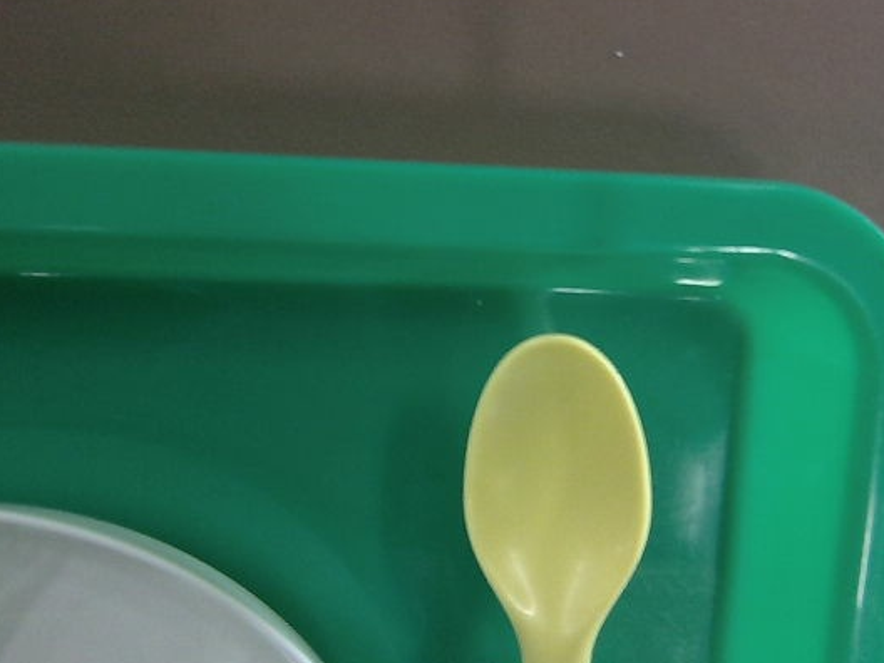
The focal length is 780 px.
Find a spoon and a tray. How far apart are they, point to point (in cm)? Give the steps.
Spoon: pixel (556, 454), depth ≈ 14.8 cm
Tray: pixel (228, 354), depth ≈ 16.4 cm
Gap in the image plane ≈ 7.0 cm
Depth gap = 16.4 - 14.8 = 1.6 cm
Distance = √(gap in the image plane² + depth gap²) = √(7.0² + 1.6²) = 7.2 cm
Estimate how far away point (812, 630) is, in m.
0.18
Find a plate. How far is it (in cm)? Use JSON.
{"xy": [84, 610], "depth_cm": 15.7}
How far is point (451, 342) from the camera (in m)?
0.17
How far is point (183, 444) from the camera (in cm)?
16.6
